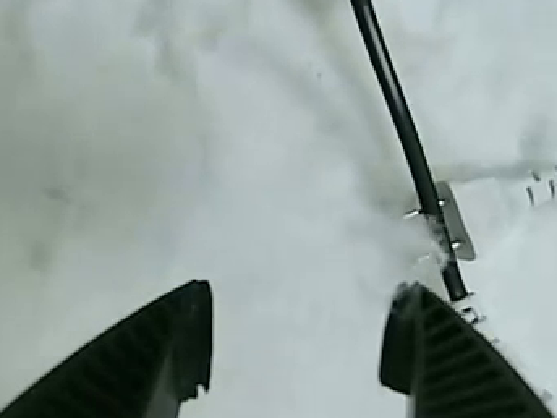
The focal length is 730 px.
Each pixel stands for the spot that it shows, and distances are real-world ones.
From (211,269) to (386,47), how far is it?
0.259 ft

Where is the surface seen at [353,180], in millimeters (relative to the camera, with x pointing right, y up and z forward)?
(22, 8, 215)

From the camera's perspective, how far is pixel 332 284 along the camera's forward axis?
0.213 metres

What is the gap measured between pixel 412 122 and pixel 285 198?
0.042 m

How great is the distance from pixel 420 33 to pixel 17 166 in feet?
0.409

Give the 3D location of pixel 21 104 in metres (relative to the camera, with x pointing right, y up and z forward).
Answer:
(-0.076, 0.031, 0.215)

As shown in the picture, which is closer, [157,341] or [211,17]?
[157,341]

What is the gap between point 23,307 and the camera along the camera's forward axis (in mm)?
212

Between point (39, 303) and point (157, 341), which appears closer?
point (157, 341)

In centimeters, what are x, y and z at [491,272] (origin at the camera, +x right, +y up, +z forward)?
(6.0, -1.8, 21.3)

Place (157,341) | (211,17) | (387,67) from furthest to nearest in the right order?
1. (211,17)
2. (387,67)
3. (157,341)

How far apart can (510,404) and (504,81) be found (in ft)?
0.441

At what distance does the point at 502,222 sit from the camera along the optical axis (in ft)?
0.680

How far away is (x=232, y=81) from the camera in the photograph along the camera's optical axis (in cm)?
21.6

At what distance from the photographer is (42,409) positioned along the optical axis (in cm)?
9.8

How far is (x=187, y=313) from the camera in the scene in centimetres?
12.6

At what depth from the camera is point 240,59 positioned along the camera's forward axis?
216 millimetres

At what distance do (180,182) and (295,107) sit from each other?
0.040 meters

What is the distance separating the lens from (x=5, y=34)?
216 millimetres

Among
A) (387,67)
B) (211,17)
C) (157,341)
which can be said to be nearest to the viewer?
(157,341)

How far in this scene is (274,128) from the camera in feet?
0.707
